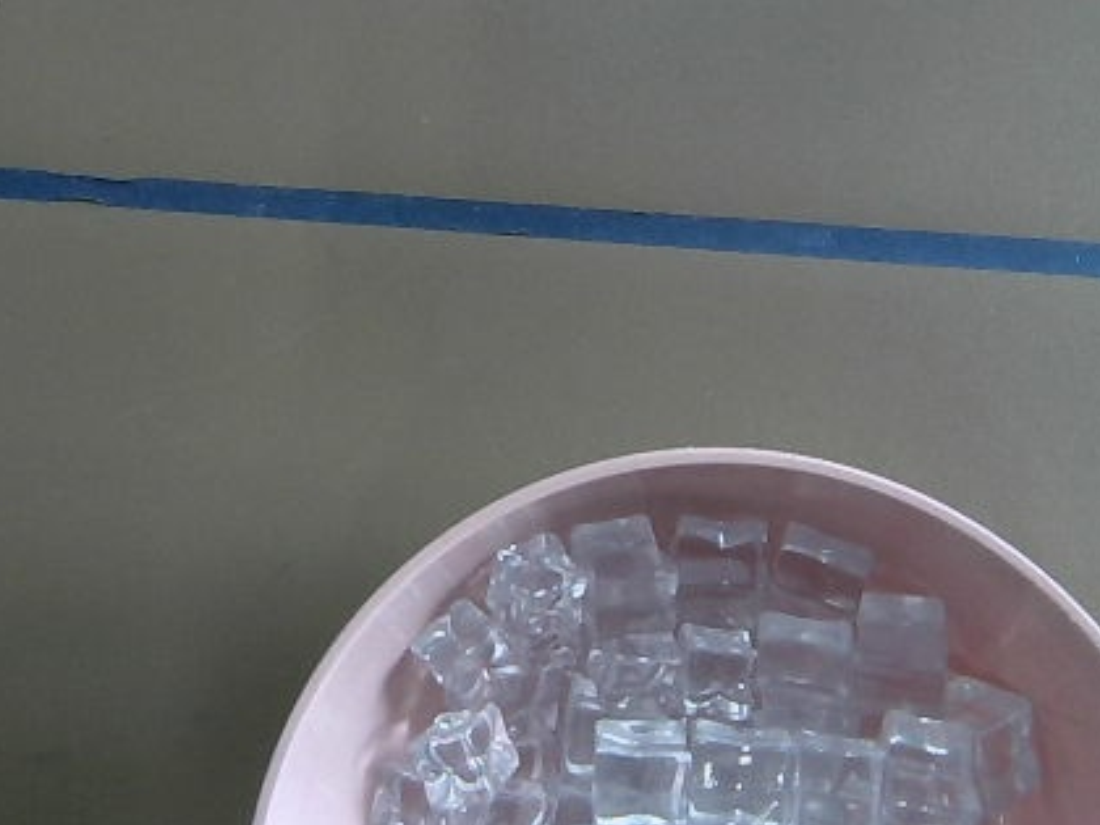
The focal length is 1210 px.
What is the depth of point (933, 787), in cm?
28.6
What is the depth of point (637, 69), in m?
0.368
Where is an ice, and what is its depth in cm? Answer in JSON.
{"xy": [642, 758], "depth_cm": 29.6}
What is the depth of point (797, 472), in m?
0.259
